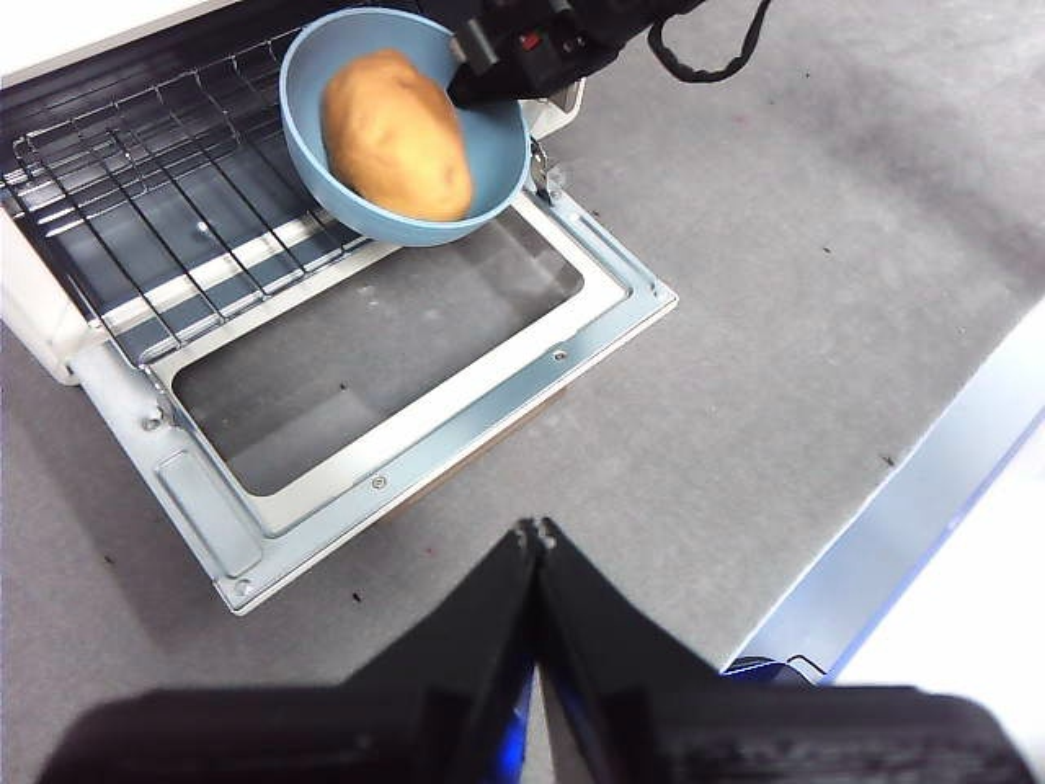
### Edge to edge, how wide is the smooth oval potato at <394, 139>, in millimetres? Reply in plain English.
Just about 72 mm.

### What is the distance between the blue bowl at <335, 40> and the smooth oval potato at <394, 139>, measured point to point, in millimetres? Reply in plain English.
Close to 56 mm.

